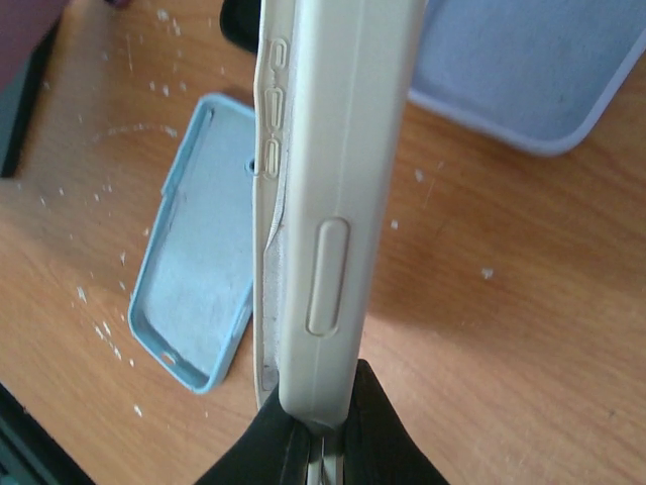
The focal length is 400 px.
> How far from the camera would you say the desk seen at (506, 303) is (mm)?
The camera is 153 millimetres from the desk seen at (506, 303).
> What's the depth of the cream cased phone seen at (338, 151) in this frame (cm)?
The cream cased phone seen at (338, 151) sits about 4.7 centimetres away.
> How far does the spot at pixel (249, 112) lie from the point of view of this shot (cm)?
About 19.6 centimetres.
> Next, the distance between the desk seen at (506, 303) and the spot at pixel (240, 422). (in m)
About 0.154 metres apart.
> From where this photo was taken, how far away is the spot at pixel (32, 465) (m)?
It's about 0.315 metres away.
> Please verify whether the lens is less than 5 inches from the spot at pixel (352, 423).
Yep
